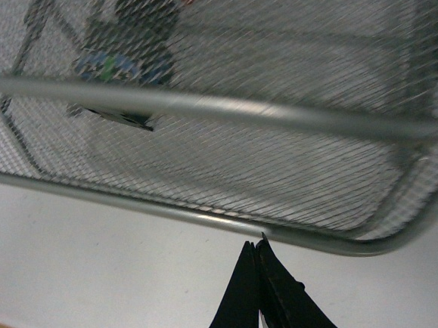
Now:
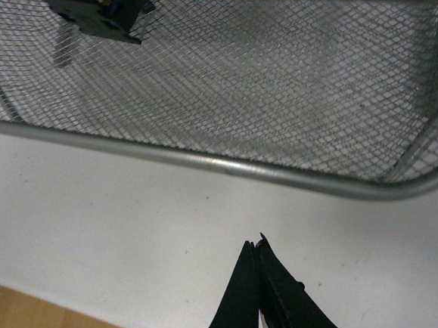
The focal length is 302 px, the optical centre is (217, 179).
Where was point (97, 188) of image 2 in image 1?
[103, 229]
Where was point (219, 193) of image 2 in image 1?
[217, 236]
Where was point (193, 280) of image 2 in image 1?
[193, 319]
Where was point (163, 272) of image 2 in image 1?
[165, 311]
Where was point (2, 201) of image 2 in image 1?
[9, 240]
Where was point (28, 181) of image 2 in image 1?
[36, 221]
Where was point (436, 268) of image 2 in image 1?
[415, 307]
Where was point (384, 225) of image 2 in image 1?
[367, 267]
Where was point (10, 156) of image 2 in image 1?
[20, 198]
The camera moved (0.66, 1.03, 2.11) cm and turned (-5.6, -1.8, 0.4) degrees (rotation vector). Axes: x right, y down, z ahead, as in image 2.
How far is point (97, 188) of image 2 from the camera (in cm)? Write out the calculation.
Same point in image 1: (103, 229)
Lens distortion: small
Corrected for the turn = (103, 229) rotated by (5.6, 1.8, -0.4) degrees = (115, 199)
Shift in x = 115 - 97 = 18 px
Pixels from centre = 115 - 217 = -102 px
Depth = (focal length * move right - pixels from centre * move ahead) / shift = (302 * 0.66 - (-102) * 2.11) / 18 = (199.32 - (-215.22)) / 18 = 414.54 / 18 = 23.0 cm
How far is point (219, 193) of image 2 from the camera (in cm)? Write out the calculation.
Same point in image 1: (217, 236)
Lens distortion: small
Corrected for the turn = (217, 236) rotated by (5.6, 1.8, -0.4) degrees = (227, 206)
Shift in y = 206 - 193 = 13 px
Pixels from centre = 206 - 179 = 27 px
Depth = (focal length * move down - pixels from centre * move ahead) / shift = (302 * 1.03 - 27 * 2.11) / 13 = (311.06 - 56.97) / 13 = 254.09 / 13 = 19.5 cm
